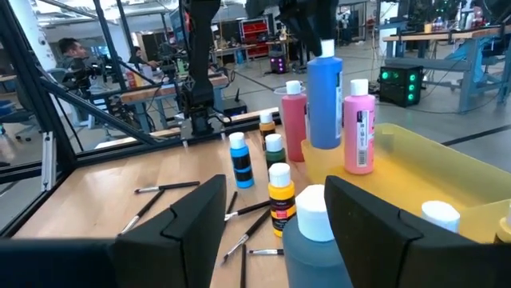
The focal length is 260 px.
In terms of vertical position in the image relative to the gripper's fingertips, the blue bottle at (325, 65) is further up.
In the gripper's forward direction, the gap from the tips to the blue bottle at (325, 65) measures 11.0 in.
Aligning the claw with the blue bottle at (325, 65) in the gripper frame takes 3.5 in to the right and 1.1 in up.
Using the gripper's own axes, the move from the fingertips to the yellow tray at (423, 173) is 10.6 in to the right, 5.6 in down and 11.3 in forward.
